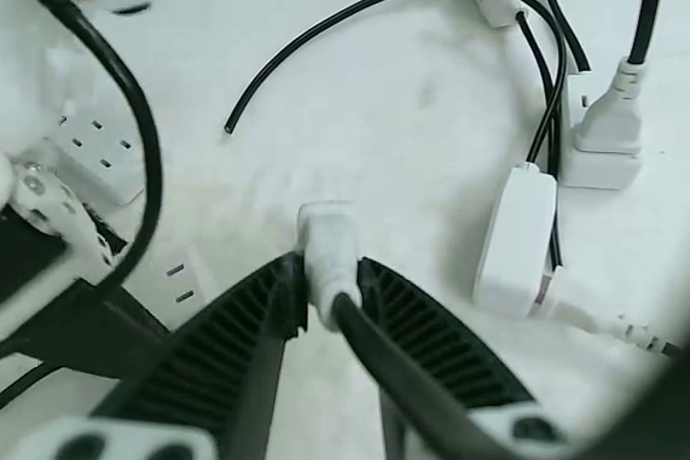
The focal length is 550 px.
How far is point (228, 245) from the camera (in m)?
0.245
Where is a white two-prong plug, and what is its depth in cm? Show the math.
Pixel: (323, 226)
Edge pixels: (304, 270), (357, 262)
Size in the image = sqrt((357 - 304)^2 + (270 - 262)^2) = 54 px
True size: about 1.3 cm
Distance from the camera = focal length * true size / size in the image = 550 * 1.3 / 54 = 13.2 cm
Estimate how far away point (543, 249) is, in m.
0.196
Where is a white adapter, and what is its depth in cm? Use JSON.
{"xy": [516, 238], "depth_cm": 19.8}
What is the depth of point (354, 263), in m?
0.127
